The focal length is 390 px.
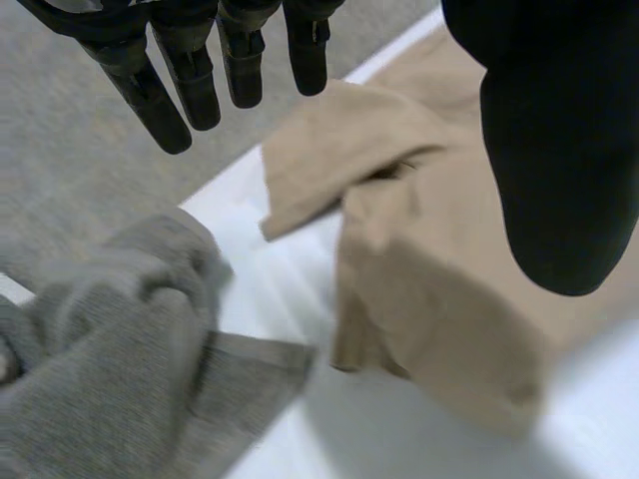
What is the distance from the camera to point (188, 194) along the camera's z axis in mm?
637

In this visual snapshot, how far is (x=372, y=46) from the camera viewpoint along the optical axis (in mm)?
657

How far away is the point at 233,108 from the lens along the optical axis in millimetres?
611

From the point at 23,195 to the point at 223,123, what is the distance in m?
0.300

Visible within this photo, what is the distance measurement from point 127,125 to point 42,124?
0.104 meters

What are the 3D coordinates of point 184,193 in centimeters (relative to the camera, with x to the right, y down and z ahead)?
(-22.1, -8.1, 63.5)

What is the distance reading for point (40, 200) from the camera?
1.829 ft

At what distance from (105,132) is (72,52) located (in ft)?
0.343

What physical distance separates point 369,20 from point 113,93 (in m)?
0.413

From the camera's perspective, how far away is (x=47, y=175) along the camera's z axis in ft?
1.801

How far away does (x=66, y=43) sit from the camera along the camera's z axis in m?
0.498

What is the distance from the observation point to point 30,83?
50.0 cm

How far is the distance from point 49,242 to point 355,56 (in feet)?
1.859

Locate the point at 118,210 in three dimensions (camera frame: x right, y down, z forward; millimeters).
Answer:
(-314, -51, 606)

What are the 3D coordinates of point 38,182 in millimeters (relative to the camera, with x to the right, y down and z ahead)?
(-398, -86, 548)

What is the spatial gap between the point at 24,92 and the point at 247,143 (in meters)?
0.299

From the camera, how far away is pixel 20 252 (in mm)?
575

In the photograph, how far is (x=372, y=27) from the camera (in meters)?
0.644
